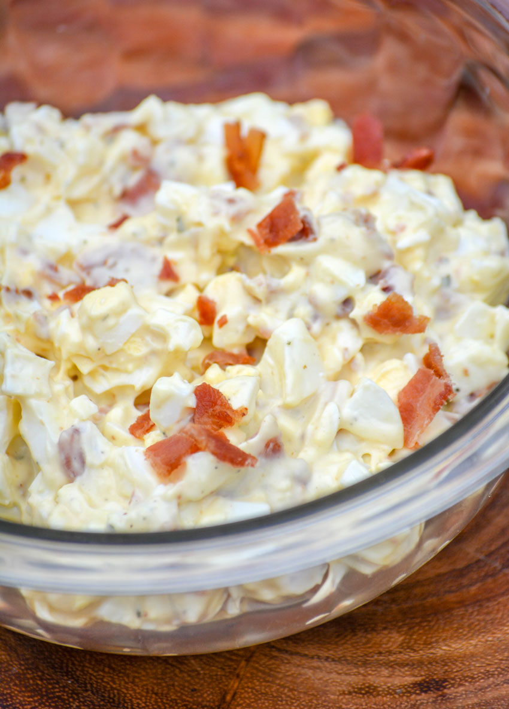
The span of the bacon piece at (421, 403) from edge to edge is 11 millimetres.
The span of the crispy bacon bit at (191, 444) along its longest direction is 26 millimetres.
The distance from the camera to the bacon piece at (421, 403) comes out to 278 millimetres.
